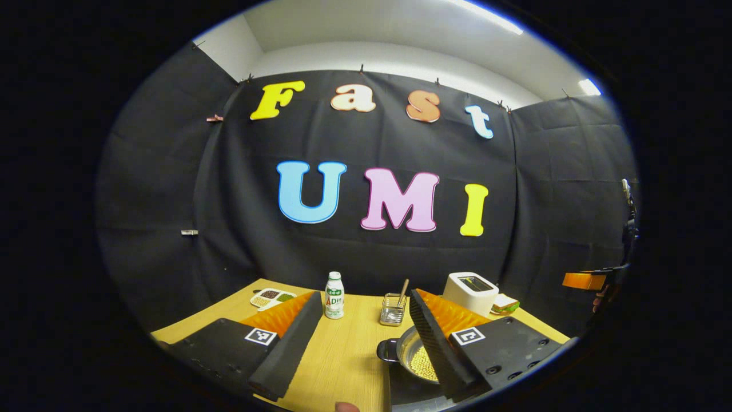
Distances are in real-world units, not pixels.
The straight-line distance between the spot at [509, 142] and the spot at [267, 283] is 65.1 in.
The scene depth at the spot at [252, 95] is 29.3 in.
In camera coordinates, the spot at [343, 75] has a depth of 30.9 in.
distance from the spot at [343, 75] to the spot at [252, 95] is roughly 22.4 in
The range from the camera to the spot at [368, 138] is 32.0 in.
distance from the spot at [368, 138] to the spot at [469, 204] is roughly 24.3 in
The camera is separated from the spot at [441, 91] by 32.0 in.
